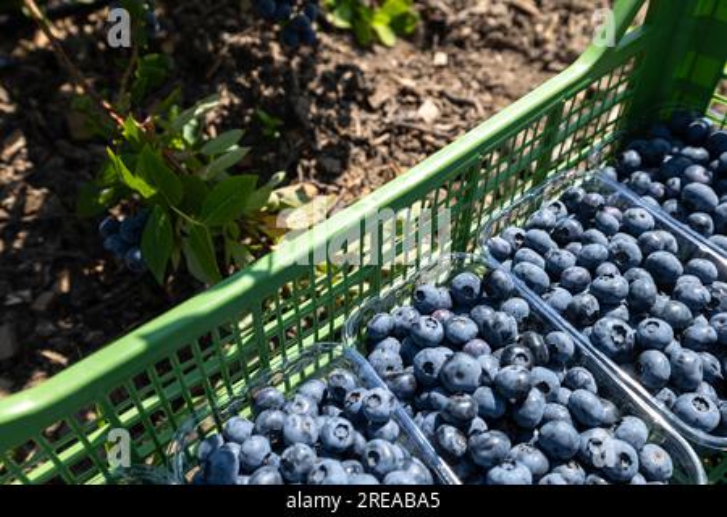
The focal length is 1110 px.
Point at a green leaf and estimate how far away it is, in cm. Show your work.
Pixel: (157, 243)
Opposite edges: (157, 280), (159, 205)
Apparent size = √((159 - 157)² + (280 - 205)²) = 75 px
True size ≈ 3.6 cm
Distance = focal length × true size / apparent size = 1110 × 3.6 / 75 = 53.3 cm
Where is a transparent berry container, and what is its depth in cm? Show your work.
Pixel: (543, 325)
Opposite edges: (401, 283), (705, 474)
Apparent size = √((705 - 401)² + (474 - 283)²) = 359 px
True size ≈ 16.6 cm
Distance = focal length × true size / apparent size = 1110 × 16.6 / 359 = 51.3 cm
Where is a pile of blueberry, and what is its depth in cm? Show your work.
Pixel: (506, 390)
Opposite edges: (383, 312), (668, 480)
Apparent size = √((668 - 383)² + (480 - 312)²) = 331 px
True size ≈ 14.7 cm
Distance = focal length × true size / apparent size = 1110 × 14.7 / 331 = 49.3 cm
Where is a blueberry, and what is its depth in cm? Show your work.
Pixel: (488, 448)
Opposite edges: (470, 453), (509, 443)
Apparent size = √((509 - 470)² + (453 - 443)²) = 40 px
True size ≈ 1.7 cm
Distance = focal length × true size / apparent size = 1110 × 1.7 / 40 = 47.2 cm
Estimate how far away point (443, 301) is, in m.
0.535
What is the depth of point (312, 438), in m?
0.476
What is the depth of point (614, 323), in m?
0.519
